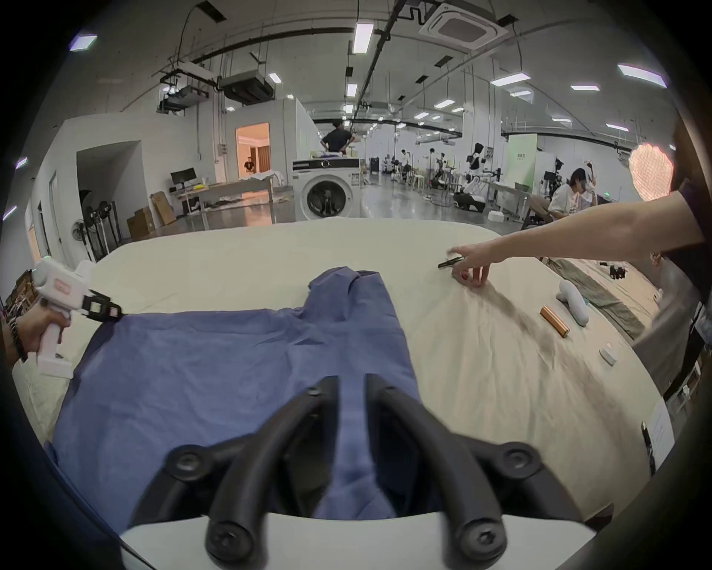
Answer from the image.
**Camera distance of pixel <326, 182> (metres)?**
That's 1.695 metres.

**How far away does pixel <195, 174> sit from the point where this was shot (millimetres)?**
4102 millimetres from the camera.

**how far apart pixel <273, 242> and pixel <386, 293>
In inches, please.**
My estimate is 15.4 inches.

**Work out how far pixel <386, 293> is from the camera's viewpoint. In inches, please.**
It's roughly 12.8 inches from the lens.

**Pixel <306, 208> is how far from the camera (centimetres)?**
It's roughly 177.7 centimetres from the lens.

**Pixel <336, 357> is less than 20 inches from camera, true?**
Yes

